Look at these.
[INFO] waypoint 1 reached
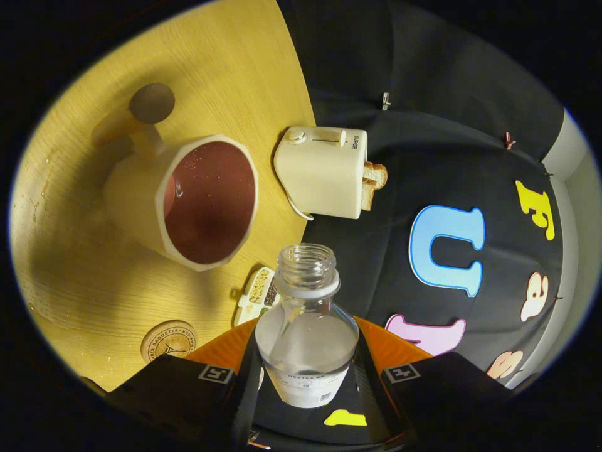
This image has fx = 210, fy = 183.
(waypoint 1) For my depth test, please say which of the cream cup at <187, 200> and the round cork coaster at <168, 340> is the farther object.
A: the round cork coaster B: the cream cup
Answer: A: the round cork coaster
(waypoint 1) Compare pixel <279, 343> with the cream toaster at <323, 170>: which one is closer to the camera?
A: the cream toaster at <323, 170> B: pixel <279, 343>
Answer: B: pixel <279, 343>
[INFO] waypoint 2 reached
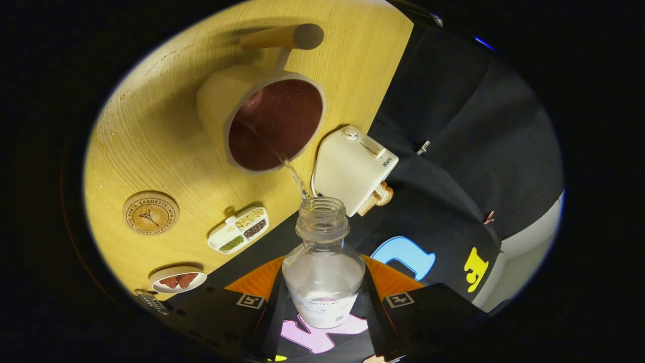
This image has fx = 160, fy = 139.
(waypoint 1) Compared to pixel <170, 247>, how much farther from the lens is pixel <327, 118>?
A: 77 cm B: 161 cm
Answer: A: 77 cm
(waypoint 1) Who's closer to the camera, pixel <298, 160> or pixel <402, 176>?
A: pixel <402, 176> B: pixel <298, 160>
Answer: B: pixel <298, 160>
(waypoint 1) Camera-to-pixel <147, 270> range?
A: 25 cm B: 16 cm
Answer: B: 16 cm
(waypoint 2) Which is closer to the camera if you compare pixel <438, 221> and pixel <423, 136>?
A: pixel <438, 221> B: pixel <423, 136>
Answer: A: pixel <438, 221>
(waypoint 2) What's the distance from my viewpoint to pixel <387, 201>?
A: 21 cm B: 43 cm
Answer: B: 43 cm
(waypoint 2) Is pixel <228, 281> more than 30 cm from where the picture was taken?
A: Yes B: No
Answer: A: Yes
